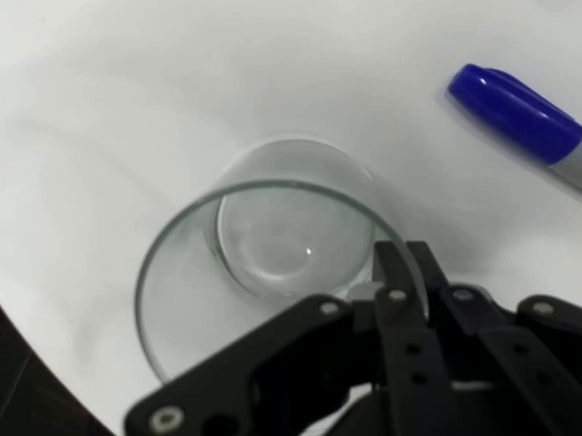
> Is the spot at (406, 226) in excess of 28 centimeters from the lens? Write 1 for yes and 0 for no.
0
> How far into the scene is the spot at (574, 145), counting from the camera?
18.2 centimeters.
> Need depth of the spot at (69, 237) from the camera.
23.8 centimeters.
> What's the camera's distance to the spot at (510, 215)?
20.7 centimeters.
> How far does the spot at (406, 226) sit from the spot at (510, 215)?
4.4 centimeters.
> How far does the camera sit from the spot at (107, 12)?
20.8 centimeters.
